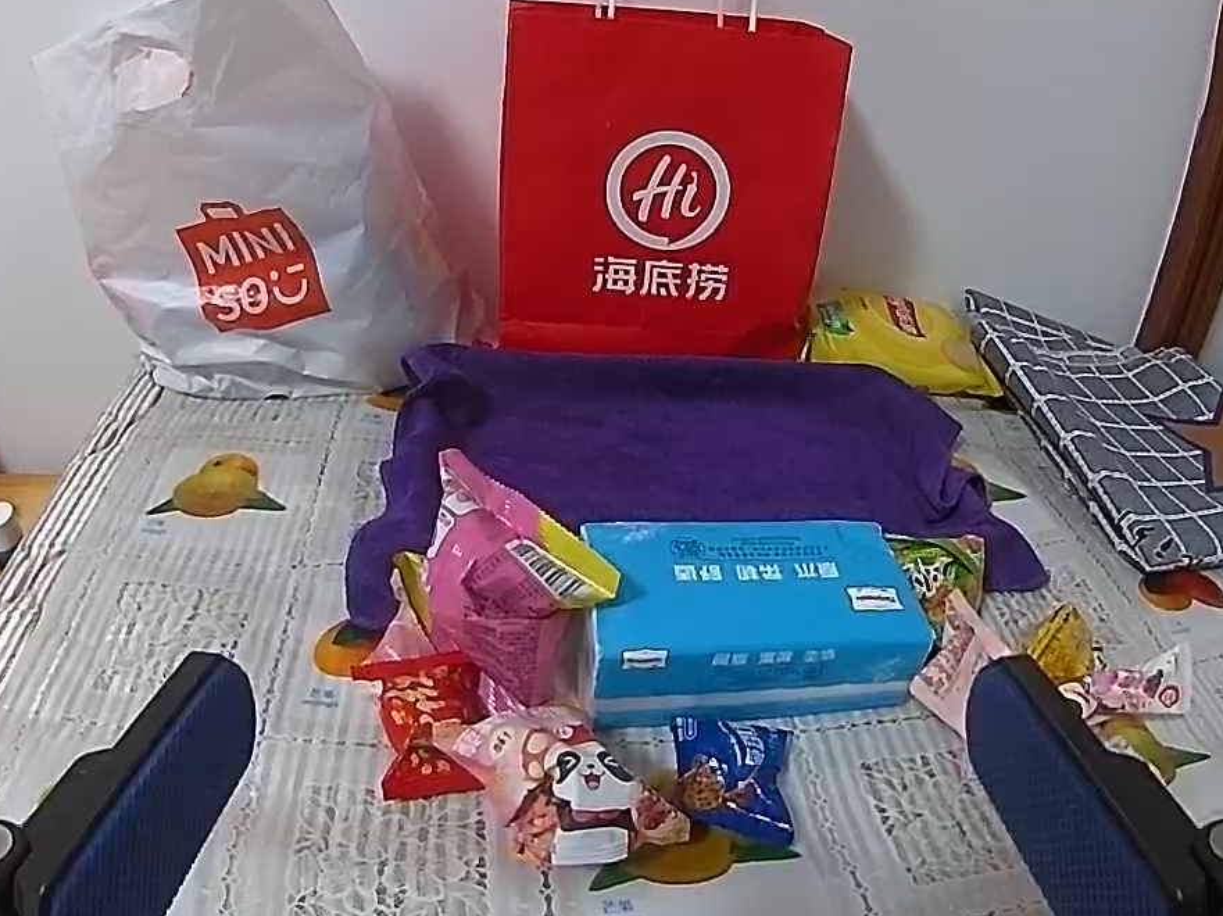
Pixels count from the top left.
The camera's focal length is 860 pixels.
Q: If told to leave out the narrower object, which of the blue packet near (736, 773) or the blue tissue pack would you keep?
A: the blue tissue pack
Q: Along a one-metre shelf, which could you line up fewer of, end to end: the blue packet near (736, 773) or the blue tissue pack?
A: the blue tissue pack
